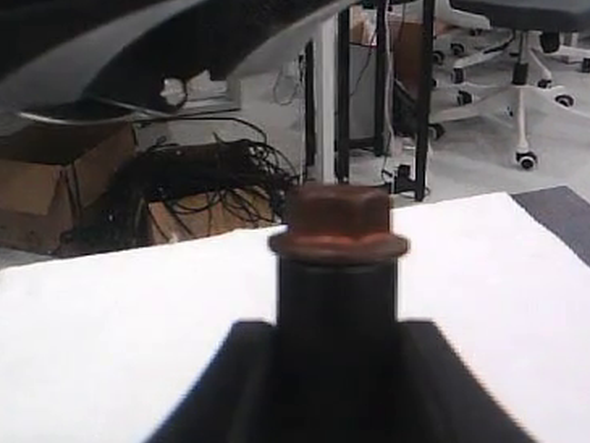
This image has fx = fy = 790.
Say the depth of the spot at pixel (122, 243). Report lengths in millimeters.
1984
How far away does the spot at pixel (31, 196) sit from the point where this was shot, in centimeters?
204.6
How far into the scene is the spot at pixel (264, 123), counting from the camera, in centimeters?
283.8
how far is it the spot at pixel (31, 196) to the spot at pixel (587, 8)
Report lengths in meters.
1.654
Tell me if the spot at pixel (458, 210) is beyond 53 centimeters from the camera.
yep
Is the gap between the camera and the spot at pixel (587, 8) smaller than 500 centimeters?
yep
